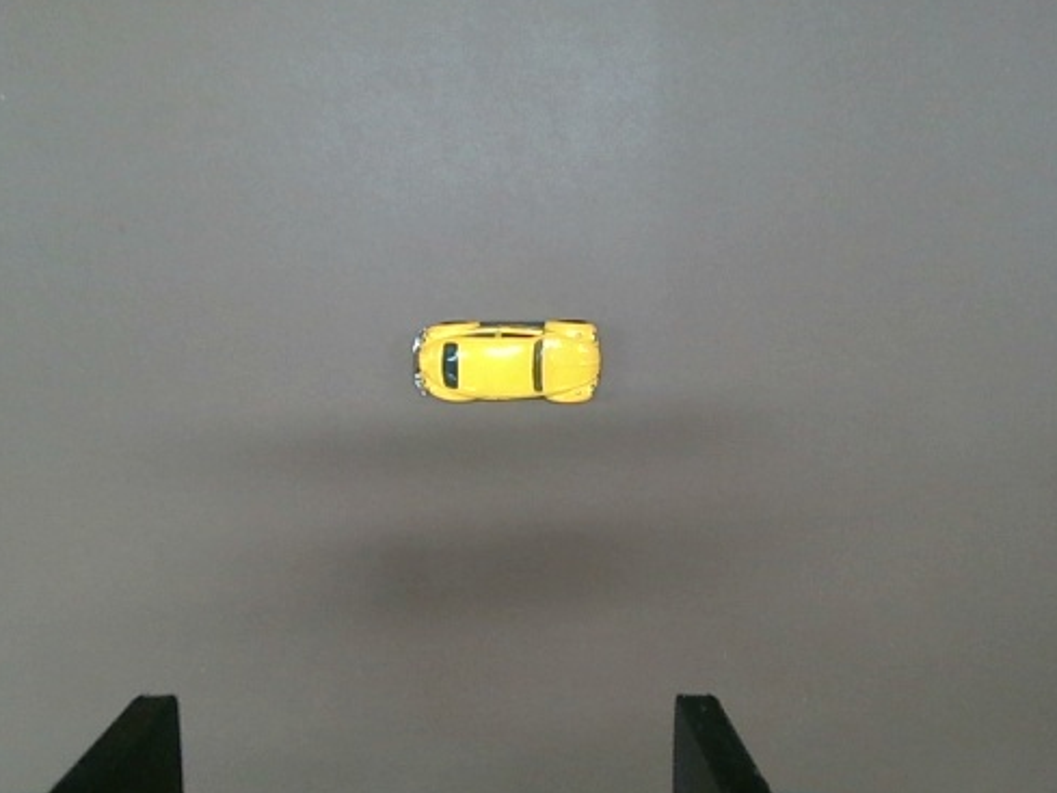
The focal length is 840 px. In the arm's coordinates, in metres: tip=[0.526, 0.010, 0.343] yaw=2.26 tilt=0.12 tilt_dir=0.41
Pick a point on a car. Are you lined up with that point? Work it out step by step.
Car: at (463, 359)
Spot straight below the gripper: (483, 390)
Gap right in the picture ≈ -0.010 m
Gap up in the picture ≈ 0.019 m
Picture right, in the arm's axes = (cos(yaw), sin(yaw)) = (cos(2.26), sin(2.26)) = (-0.636, 0.772)
Picture up, in the arm's axes = (-sin(yaw), cos(yaw)) = (-0.772, -0.636)
Move = gap right × picture right + gap up × picture up = -0.010 × (-0.636, 0.772) + 0.019 × (-0.772, -0.636) = (-0.008, -0.020) m
Target = tip + move = (0.526, 0.010) + (-0.008, -0.020) = (0.518, -0.010) m
Distance to move = √((-0.008)² + (-0.020)²) = 0.022 m
Lined up (within 0.02 m)? 0.022 ≥ 0.02, so no
